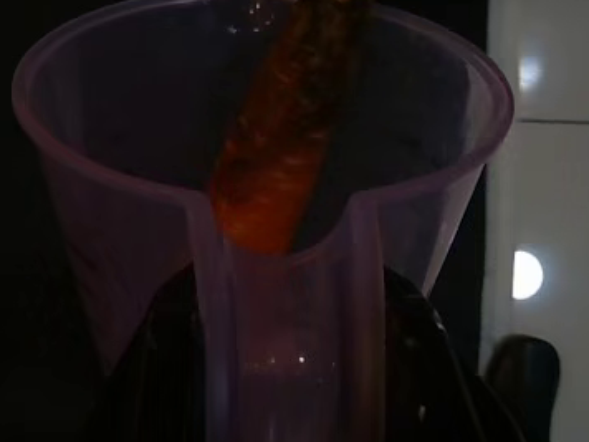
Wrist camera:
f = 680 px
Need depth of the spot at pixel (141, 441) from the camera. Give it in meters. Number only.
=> 0.067
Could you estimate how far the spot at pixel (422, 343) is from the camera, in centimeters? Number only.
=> 7.8
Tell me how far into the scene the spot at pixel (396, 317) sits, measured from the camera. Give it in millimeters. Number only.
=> 81
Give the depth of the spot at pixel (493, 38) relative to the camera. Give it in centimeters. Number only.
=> 69.4
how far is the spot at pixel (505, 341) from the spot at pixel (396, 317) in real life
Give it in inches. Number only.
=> 23.3
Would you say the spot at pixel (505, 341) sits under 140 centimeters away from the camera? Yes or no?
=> Yes
